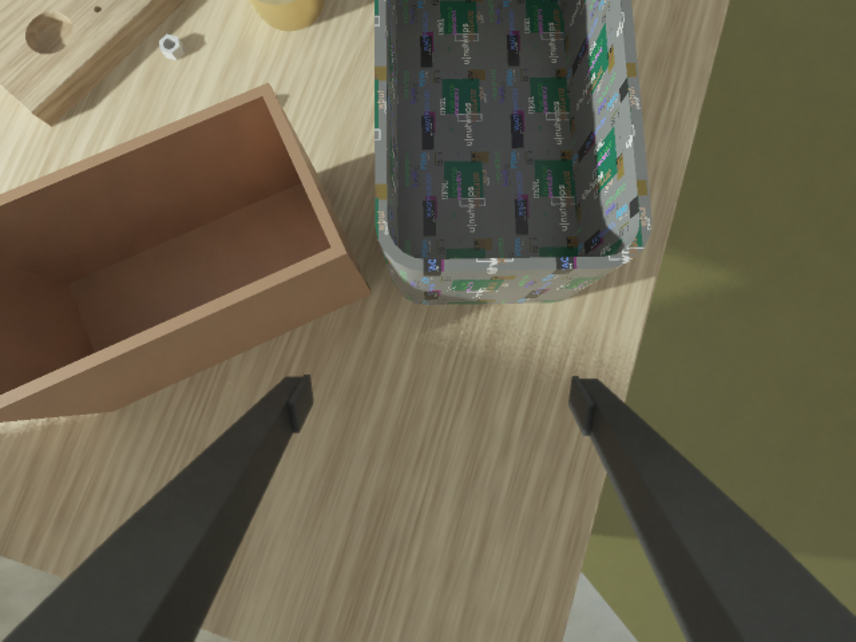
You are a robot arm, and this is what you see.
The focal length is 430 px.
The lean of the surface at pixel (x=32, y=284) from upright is 0°.
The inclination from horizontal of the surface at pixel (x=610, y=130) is 90°.
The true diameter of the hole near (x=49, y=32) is 3.1 cm.
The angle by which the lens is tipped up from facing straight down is 8°.
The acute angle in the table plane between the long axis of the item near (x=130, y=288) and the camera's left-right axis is 25°.
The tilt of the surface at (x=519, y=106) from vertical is 90°.
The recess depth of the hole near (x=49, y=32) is 0.8 cm.
